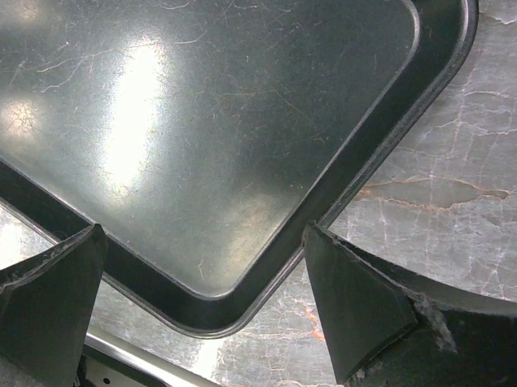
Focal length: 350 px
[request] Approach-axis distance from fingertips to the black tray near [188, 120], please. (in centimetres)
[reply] Approx. 8.6 centimetres
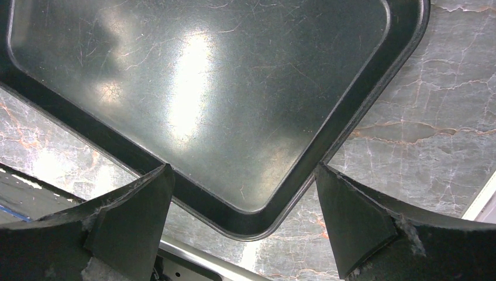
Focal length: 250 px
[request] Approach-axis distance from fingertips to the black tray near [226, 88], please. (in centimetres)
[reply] Approx. 9.1 centimetres
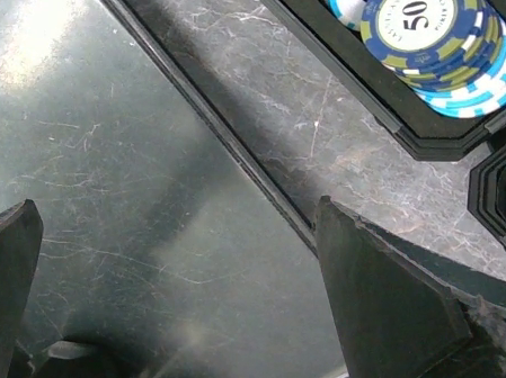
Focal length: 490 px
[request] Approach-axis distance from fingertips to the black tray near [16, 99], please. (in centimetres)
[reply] Approx. 12.6 centimetres
